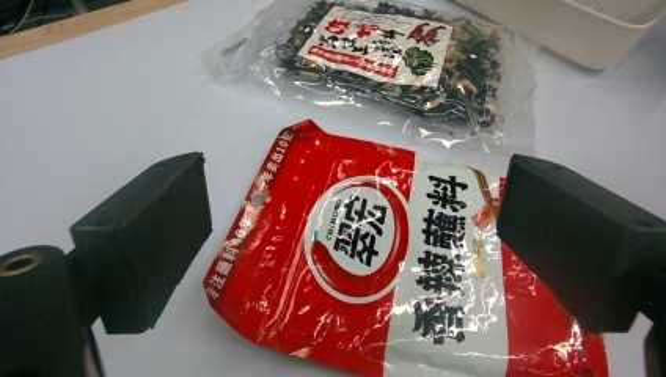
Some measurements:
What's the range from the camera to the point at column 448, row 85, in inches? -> 10.8
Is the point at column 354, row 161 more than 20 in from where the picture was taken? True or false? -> false
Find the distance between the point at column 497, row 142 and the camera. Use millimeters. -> 252
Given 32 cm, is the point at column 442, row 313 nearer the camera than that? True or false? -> true
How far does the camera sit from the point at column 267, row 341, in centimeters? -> 16.7
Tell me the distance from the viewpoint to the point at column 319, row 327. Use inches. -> 6.9
